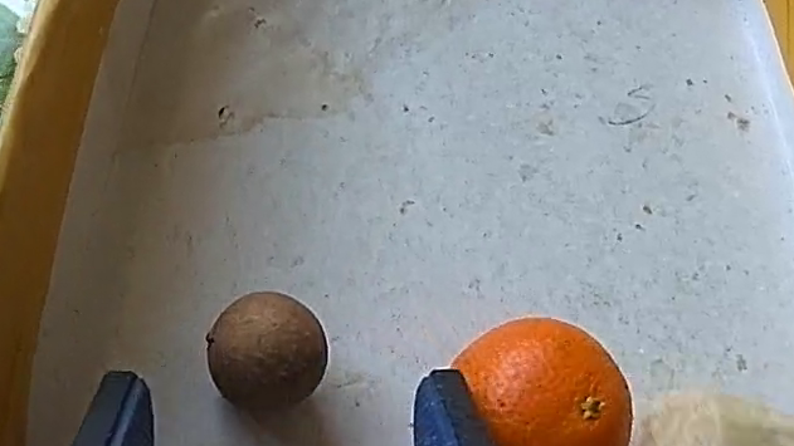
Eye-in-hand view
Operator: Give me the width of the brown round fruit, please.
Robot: About 2.0 cm, judging by the image.
